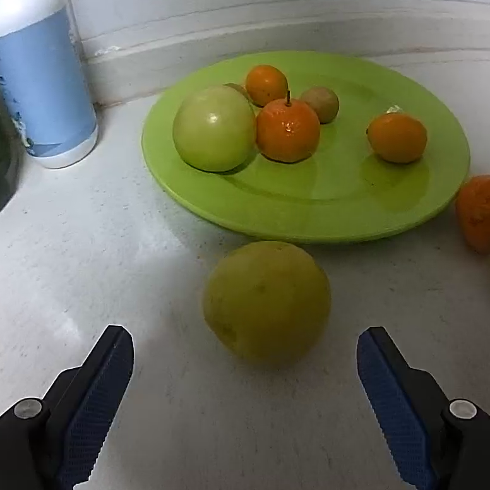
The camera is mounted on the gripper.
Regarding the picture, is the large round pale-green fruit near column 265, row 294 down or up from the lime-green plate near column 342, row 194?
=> down
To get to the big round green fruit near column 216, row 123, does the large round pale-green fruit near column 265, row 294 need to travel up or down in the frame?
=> up
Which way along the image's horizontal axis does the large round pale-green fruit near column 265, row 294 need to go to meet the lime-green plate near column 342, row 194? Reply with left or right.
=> right
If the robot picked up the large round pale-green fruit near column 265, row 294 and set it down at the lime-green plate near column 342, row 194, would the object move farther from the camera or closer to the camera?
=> farther
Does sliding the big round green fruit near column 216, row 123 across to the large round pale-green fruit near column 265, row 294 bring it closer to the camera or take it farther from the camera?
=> closer
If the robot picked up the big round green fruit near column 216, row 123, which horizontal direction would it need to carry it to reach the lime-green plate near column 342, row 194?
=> right
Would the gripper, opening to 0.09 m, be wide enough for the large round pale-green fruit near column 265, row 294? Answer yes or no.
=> yes
